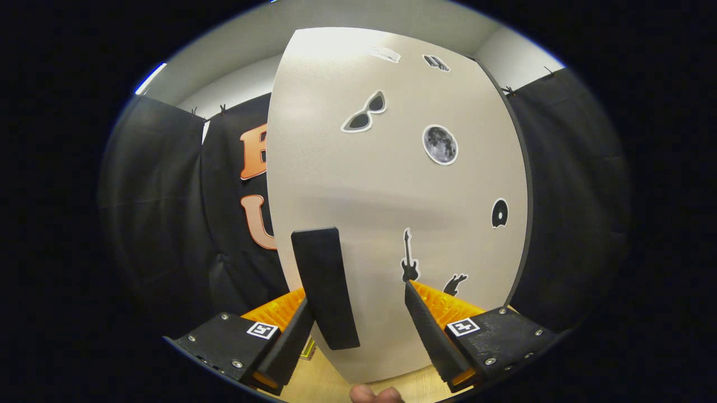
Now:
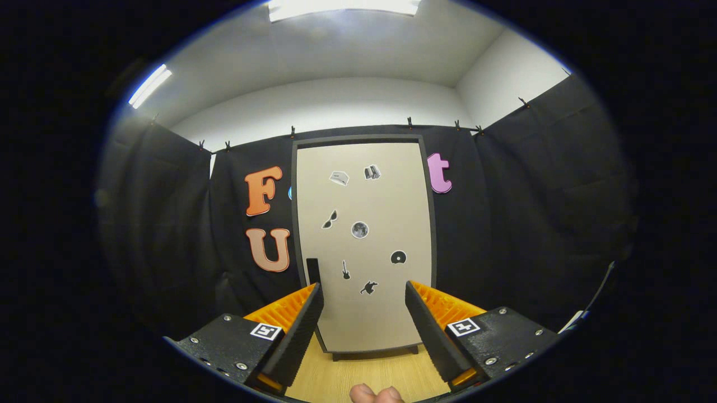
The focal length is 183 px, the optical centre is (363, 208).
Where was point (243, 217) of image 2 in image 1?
[238, 183]
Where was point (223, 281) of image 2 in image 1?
[216, 265]
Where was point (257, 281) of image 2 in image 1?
[257, 263]
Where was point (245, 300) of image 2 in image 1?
[243, 287]
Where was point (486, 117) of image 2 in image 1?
[515, 80]
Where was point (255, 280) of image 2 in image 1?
[254, 261]
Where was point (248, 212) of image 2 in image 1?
[243, 176]
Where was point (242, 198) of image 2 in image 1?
[237, 161]
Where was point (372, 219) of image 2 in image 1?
[453, 117]
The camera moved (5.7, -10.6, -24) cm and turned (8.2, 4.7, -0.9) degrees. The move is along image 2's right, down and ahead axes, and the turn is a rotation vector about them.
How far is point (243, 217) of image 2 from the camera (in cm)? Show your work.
Match in image 1: (238, 183)
Lens distortion: too large to triangulate
Estimated depth ≈ 91.7 cm
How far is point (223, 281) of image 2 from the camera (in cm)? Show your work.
Match in image 1: (216, 265)
Lens distortion: too large to triangulate
Estimated depth ≈ 79.6 cm
